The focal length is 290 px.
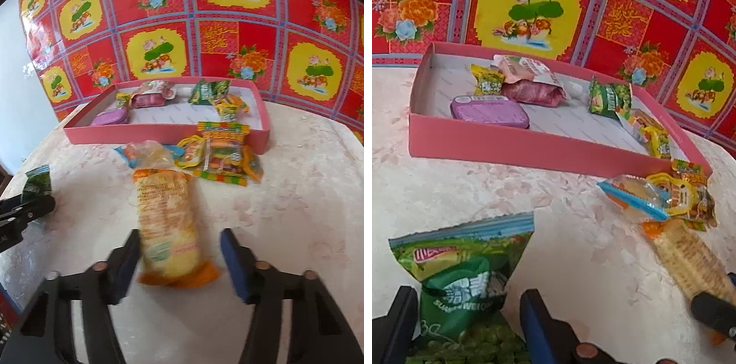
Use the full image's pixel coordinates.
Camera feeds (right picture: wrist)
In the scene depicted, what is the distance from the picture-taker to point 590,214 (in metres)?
0.195

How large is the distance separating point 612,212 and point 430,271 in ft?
0.474

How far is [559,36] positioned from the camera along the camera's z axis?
12.25 inches

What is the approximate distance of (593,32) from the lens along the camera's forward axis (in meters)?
0.316

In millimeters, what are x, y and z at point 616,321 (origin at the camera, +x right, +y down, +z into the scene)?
(39, 73, 142)

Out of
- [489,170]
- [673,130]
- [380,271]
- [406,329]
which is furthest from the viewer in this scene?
[673,130]

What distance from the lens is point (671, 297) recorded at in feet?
0.559

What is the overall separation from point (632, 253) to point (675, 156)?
0.580ft

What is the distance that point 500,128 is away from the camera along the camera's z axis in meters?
0.175

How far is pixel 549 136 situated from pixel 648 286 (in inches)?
4.54

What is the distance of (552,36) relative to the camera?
0.310m

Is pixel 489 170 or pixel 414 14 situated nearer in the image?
pixel 489 170

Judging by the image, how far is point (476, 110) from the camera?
0.207 m

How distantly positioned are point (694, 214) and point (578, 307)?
14.7cm

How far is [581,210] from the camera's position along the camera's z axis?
19.5 cm

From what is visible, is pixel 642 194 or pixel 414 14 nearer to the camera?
pixel 642 194

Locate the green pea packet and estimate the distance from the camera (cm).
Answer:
(464, 295), 8.6 cm

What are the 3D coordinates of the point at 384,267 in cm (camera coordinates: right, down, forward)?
(-7.9, 4.0, 11.3)
